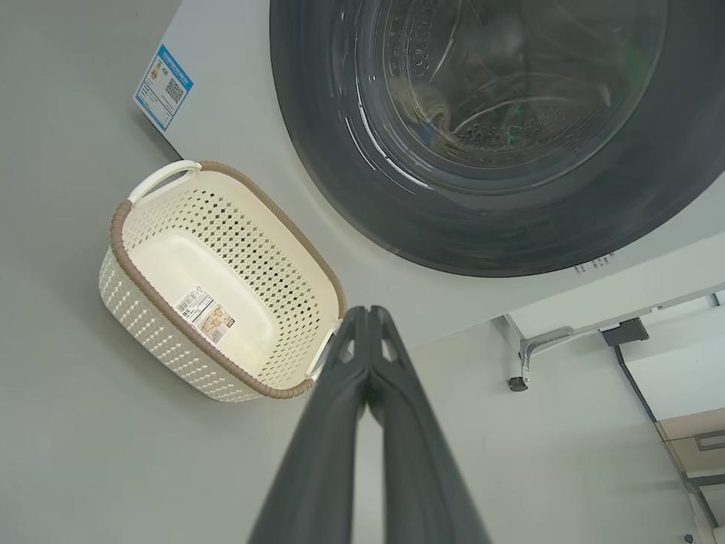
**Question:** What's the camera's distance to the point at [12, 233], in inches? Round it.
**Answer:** Roughly 16 in from the viewpoint.

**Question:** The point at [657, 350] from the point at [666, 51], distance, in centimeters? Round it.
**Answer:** About 364 cm.

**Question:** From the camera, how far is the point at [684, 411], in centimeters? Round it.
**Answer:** I'd estimate 321 cm.

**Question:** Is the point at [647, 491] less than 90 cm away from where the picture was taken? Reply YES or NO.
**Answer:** NO

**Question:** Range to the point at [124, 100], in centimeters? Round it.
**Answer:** About 59 cm from the camera.

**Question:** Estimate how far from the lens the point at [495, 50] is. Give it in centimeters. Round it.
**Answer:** Roughly 40 cm.

